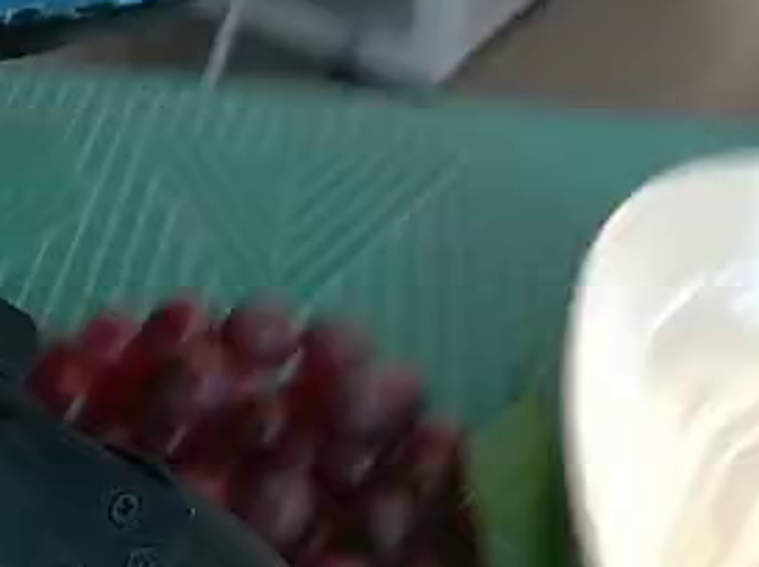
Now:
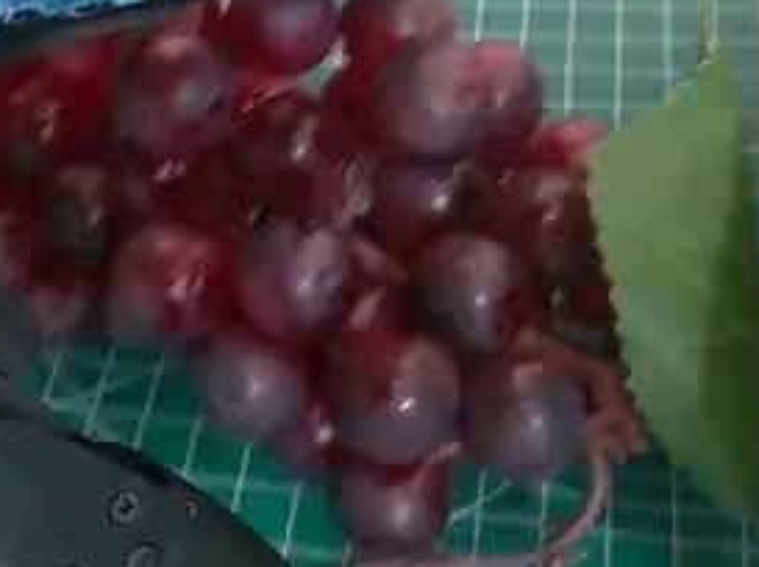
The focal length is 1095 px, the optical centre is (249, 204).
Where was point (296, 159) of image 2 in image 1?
[277, 443]
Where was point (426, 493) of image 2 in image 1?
out of view
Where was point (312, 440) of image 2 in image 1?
out of view
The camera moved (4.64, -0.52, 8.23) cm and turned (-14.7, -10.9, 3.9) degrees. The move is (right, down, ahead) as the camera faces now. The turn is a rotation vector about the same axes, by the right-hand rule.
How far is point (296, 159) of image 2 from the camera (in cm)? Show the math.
Match in image 1: (277, 443)
Lens distortion: small
With the camera's turn undone = (277, 443) rotated by (14.7, 10.9, -3.9) degrees = (494, 150)
Shift in x = 494 − 296 = 198 px
Pixels from centre = 494 − 249 = 245 px
Depth = (focal length × move right − pixels from centre × move ahead) / shift = (1095 × 4.64 − 245 × 8.23) / 198 = (5080.8 − 2016.35) / 198 = 3064.45 / 198 = 15.5 cm
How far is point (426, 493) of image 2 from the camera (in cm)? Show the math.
Match in image 1: out of view, so can't triangulate
Depth ≈ 15.7 cm
